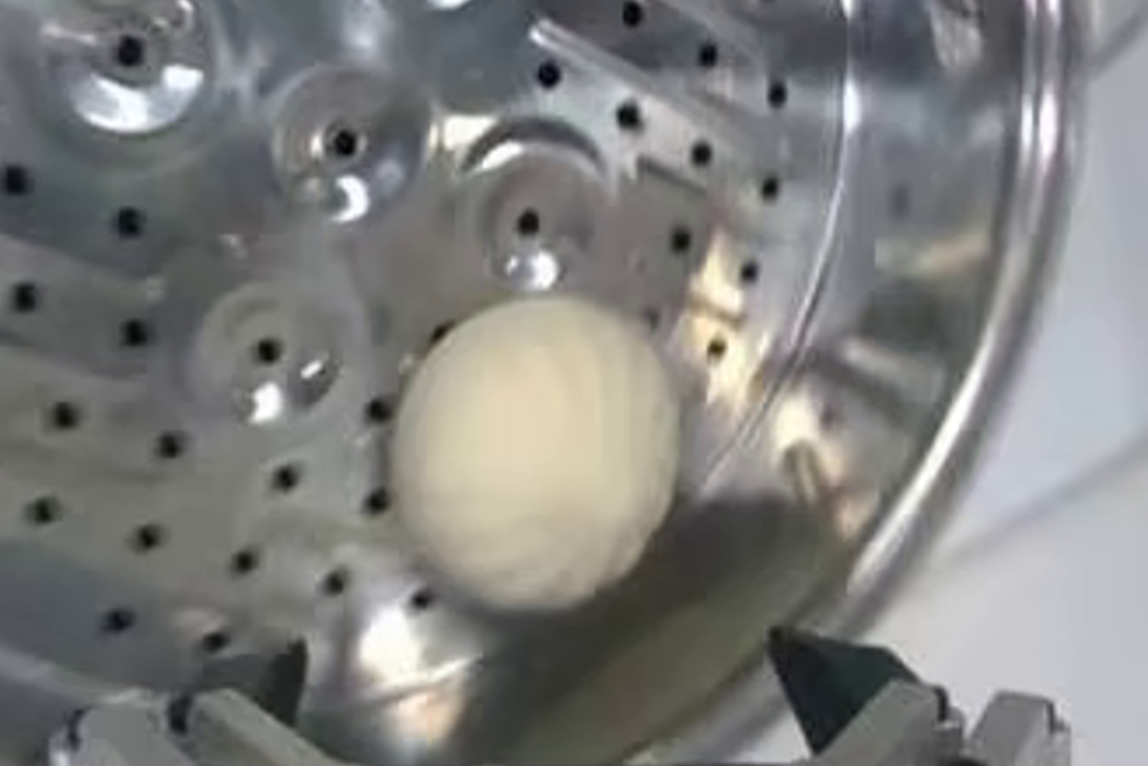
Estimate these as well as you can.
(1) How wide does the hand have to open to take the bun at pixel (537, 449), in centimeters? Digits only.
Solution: 7.1
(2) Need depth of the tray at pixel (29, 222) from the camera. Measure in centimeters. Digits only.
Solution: 24.6
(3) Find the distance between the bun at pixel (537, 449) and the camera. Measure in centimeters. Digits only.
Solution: 26.8
